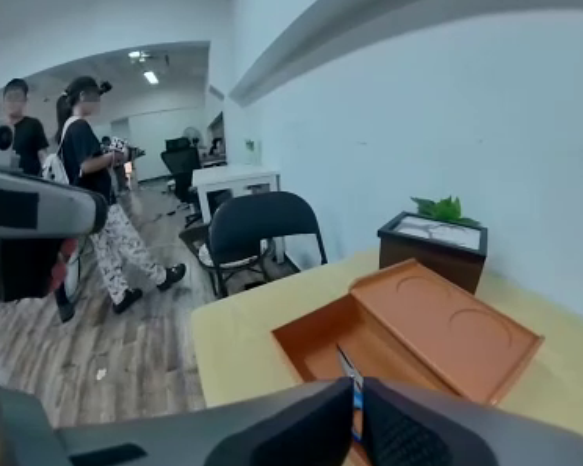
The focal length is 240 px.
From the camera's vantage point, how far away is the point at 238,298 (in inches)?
19.05

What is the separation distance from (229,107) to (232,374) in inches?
128.61

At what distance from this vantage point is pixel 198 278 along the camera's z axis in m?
2.185

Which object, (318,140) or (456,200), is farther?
(318,140)

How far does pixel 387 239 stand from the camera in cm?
43.0

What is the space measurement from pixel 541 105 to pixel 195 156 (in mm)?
3725

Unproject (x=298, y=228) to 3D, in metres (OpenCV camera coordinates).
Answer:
(0.030, -0.021, 1.057)

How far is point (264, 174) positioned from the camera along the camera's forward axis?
186.0 cm

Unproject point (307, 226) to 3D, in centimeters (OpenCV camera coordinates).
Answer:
(7.2, -2.9, 106.6)

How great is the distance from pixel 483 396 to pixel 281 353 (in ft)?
0.767

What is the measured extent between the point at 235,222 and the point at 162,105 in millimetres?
4964

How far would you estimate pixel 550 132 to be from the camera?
268 millimetres

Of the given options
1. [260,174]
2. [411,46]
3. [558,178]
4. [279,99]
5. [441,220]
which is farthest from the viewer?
[260,174]

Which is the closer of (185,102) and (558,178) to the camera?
(558,178)

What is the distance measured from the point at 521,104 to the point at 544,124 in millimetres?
68

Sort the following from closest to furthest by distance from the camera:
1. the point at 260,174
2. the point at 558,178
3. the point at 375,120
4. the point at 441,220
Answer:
the point at 558,178 → the point at 441,220 → the point at 375,120 → the point at 260,174

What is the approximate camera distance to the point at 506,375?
0.151 metres

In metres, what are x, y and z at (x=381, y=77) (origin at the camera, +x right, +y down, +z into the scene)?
(0.268, -0.528, 0.688)

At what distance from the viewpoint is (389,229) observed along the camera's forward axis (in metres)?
0.443

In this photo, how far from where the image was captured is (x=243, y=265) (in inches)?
52.74

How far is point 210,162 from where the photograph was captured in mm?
3762

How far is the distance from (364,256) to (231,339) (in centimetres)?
37.4

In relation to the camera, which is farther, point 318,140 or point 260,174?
point 260,174
